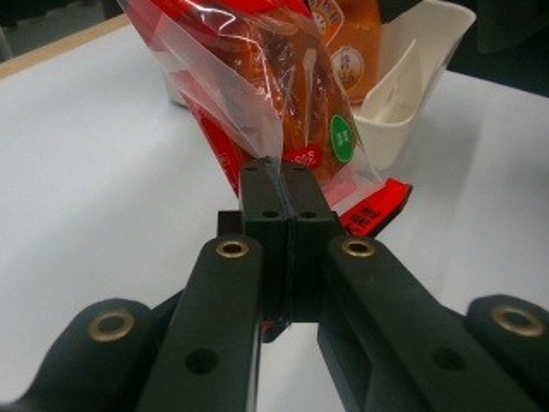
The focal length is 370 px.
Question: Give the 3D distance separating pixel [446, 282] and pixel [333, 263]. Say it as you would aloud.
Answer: nineteen centimetres

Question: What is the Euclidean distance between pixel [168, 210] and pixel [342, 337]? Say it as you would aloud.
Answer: twenty centimetres

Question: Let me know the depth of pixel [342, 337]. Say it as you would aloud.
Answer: seven centimetres

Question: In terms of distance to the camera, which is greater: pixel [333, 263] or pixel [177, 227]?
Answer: pixel [177, 227]

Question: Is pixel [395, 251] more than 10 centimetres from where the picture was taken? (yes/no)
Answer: yes

